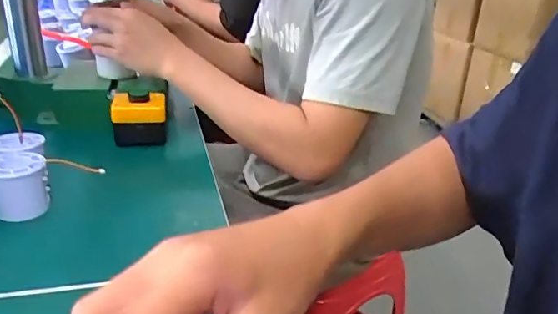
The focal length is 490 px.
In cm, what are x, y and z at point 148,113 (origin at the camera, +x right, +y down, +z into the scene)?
(-17.5, -5.7, 65.9)

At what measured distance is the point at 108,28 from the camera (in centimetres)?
70.4

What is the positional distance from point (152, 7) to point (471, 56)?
2.135m

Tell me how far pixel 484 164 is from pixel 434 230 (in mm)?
62

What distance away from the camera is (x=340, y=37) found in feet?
2.021

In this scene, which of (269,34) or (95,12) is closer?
(95,12)

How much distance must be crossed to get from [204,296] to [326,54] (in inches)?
17.81

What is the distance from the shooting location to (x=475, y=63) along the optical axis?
98.26 inches

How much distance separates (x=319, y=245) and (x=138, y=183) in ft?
1.149

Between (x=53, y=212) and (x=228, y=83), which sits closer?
(x=53, y=212)

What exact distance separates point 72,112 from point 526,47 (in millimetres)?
2317

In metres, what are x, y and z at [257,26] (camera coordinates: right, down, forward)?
(-0.045, -0.268, 1.020)

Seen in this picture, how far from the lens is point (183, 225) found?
1.941ft

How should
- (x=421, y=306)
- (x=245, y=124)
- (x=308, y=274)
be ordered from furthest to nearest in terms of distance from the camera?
(x=421, y=306), (x=245, y=124), (x=308, y=274)

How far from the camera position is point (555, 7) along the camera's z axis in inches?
90.53

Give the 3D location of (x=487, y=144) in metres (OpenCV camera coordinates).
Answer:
(0.150, -0.009, 0.356)

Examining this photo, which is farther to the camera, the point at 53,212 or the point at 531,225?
the point at 53,212

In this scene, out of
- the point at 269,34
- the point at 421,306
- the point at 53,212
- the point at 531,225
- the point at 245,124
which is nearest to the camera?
the point at 531,225

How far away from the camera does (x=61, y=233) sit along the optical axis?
21.13 inches

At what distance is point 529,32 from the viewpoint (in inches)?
92.37

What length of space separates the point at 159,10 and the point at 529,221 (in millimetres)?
629

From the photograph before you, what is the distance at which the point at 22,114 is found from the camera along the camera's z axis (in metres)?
0.700

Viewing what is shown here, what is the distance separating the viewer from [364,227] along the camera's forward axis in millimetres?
301
